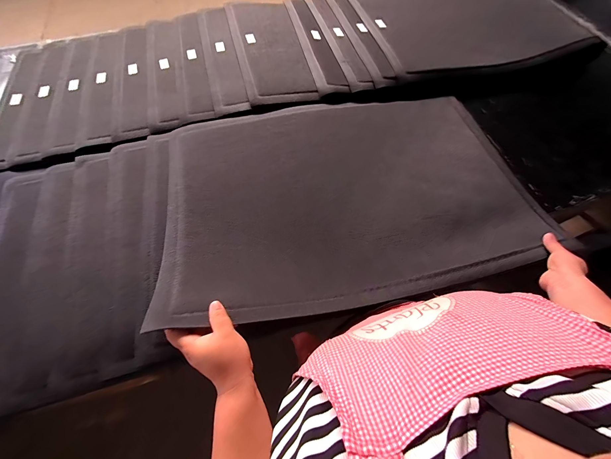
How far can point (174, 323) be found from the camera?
1.191 feet

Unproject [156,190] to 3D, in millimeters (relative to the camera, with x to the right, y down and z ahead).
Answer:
(-355, -92, 613)

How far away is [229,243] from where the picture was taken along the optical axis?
51.6cm

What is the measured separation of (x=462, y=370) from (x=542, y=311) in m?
0.127

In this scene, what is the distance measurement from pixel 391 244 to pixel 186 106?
667 mm

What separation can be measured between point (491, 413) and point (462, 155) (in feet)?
2.259

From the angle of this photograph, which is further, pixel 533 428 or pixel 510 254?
pixel 510 254

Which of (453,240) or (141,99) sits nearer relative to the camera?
(453,240)

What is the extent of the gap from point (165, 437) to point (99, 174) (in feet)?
4.652

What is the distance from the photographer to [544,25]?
1027 mm

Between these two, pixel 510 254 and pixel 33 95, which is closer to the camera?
pixel 510 254

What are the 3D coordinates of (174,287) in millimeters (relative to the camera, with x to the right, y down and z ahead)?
(-218, 96, 428)

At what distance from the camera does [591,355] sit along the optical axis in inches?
7.97

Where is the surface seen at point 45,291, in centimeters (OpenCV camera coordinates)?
(-53.4, 12.7, 52.9)

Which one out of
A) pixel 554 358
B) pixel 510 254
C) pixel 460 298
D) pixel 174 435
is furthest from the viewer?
pixel 174 435

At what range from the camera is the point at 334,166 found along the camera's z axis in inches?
24.45

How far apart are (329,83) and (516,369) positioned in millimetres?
781

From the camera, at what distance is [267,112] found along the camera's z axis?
2.324 ft

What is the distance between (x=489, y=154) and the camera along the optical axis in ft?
2.344

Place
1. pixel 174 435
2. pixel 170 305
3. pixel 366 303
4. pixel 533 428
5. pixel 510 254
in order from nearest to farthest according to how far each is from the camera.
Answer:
pixel 533 428 < pixel 170 305 < pixel 366 303 < pixel 510 254 < pixel 174 435

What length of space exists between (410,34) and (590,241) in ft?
4.013

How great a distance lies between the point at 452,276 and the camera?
1.689 ft

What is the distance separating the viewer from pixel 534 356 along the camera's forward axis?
21.1cm
